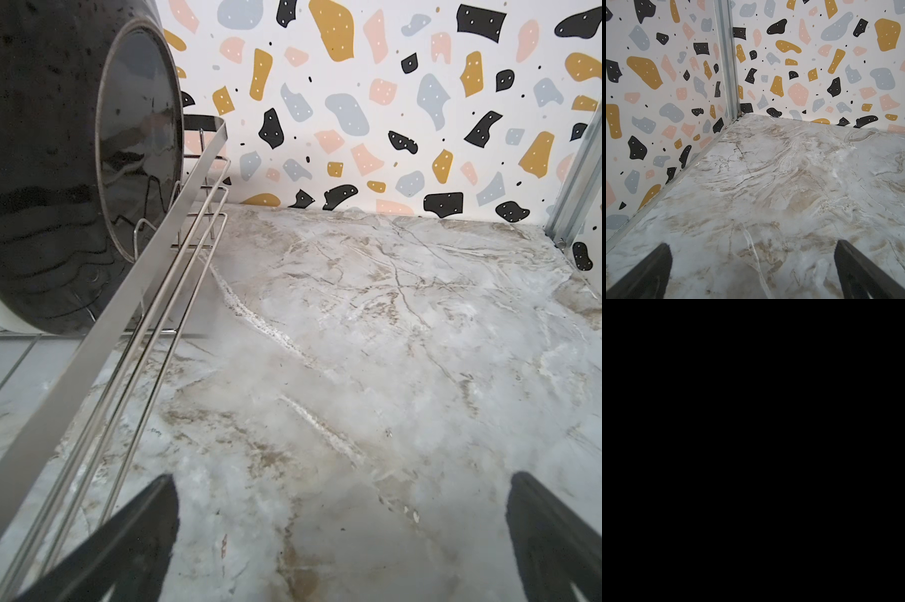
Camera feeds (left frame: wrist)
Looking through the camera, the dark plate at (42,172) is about 14 centimeters away.
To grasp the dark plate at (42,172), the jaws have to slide left.
